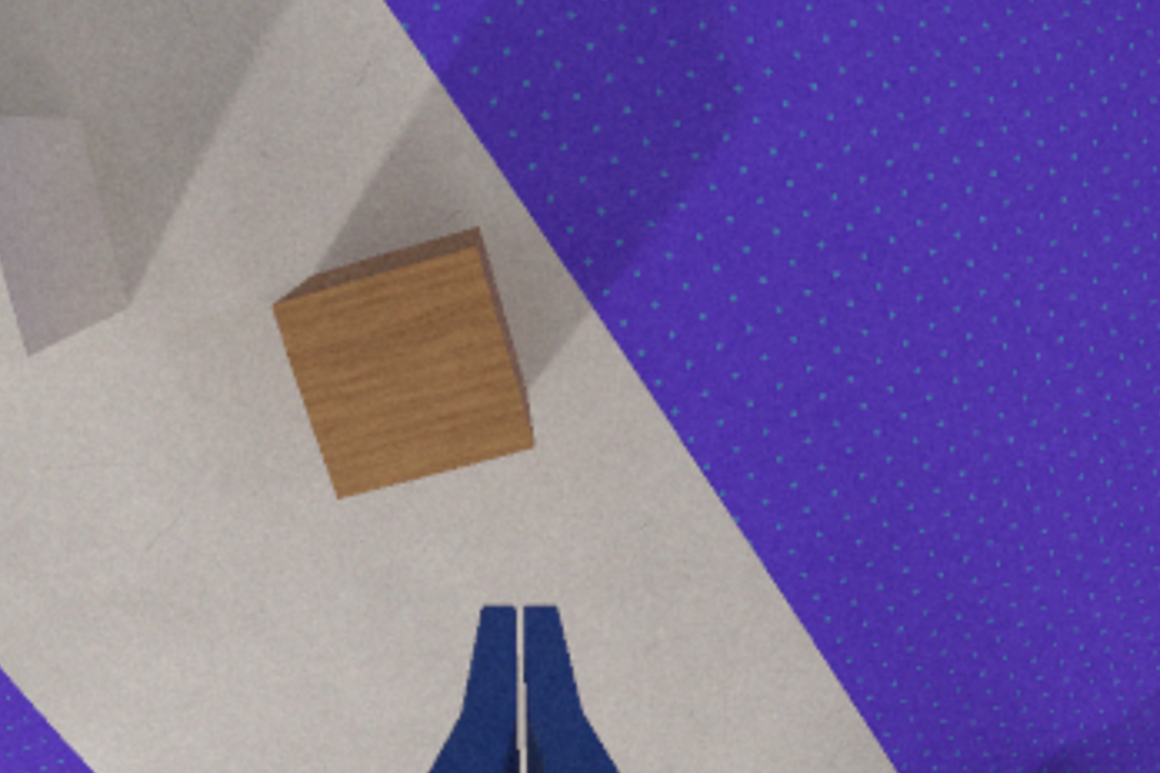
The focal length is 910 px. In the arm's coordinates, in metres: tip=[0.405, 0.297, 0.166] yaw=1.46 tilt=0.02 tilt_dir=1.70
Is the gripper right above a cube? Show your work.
Cube: pixel (408, 364)
Where the gripper would land: (509, 459)
Gap right in the picture ≈ -0.021 m
Gap up in the picture ≈ 0.038 m
Picture right, in the arm's axes = (cos(yaw), sin(yaw)) = (cos(1.46), sin(1.46)) = (0.111, 0.994)
Picture up, in the arm's axes = (-sin(yaw), cos(yaw)) = (-0.994, 0.111)
Move = gap right × picture right + gap up × picture up = -0.021 × (0.111, 0.994) + 0.038 × (-0.994, 0.111) = (-0.040, -0.017) m
Goal = tip + move = (0.405, 0.297) + (-0.040, -0.017) = (0.365, 0.280) m
Length of the move = √((-0.040)² + (-0.017)²) = 0.043 m
Lined up (within 0.02 m)? 0.043 ≥ 0.02, so no
